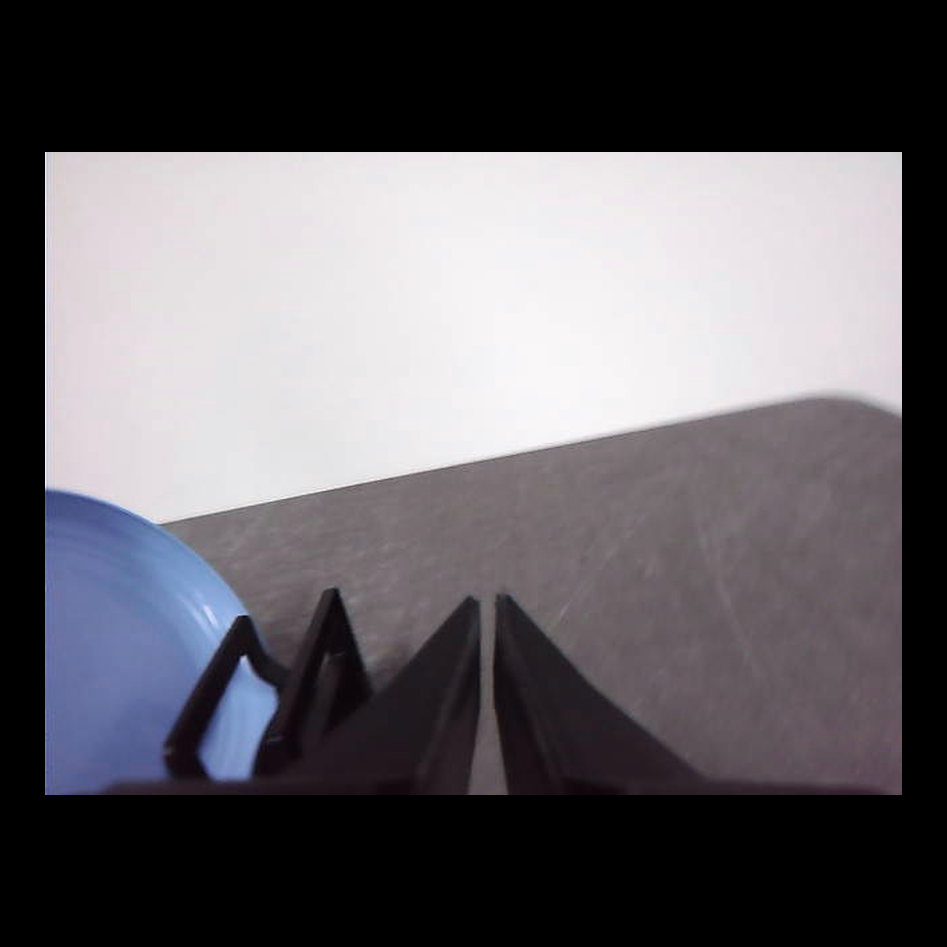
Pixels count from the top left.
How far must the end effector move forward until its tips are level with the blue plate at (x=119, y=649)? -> It's 161 millimetres.
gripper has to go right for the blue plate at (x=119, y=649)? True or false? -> False.
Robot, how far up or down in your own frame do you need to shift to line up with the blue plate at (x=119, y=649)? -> Approximately 132 millimetres down.
